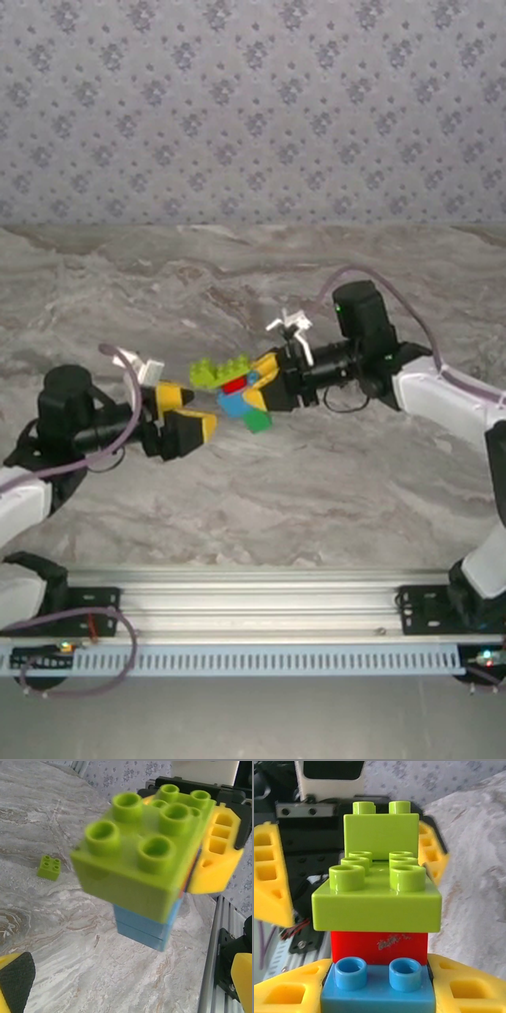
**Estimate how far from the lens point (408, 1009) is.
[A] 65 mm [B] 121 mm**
A

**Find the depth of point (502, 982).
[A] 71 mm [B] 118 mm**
A

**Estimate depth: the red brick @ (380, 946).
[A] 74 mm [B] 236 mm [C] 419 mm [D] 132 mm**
A

